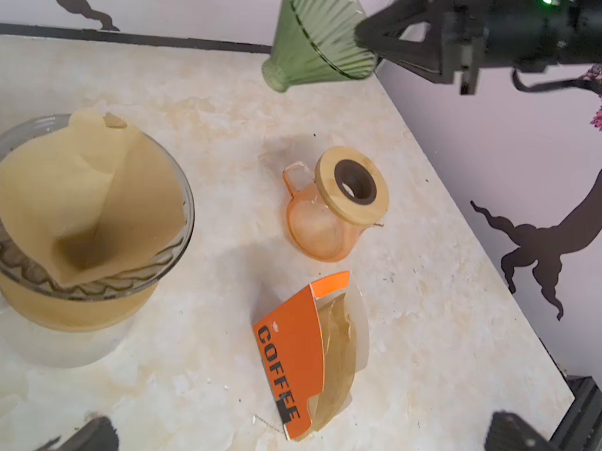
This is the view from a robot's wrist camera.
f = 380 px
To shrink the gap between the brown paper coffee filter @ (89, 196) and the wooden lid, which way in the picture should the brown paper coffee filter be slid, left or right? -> right
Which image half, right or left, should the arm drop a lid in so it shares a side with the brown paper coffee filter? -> left
